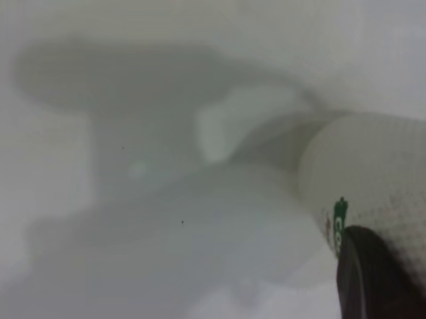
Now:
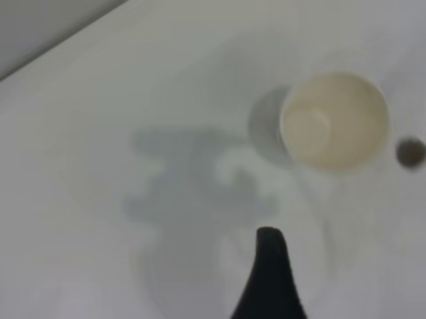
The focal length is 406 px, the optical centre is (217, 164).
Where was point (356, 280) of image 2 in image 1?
out of view
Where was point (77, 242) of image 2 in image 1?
out of view
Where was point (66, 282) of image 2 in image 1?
out of view
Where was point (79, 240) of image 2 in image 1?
out of view
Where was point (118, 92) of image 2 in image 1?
out of view
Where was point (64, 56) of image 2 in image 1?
out of view
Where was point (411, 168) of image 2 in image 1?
out of view
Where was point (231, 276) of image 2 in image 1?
out of view
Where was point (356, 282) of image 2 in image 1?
out of view
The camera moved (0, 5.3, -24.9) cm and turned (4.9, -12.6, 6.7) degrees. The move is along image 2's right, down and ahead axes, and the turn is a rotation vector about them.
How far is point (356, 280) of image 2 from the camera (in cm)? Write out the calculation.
In image 1: out of view, so can't triangulate
Estimated depth ≈ 46.4 cm
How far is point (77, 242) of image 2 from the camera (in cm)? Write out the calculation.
In image 1: out of view, so can't triangulate
Estimated depth ≈ 46.1 cm
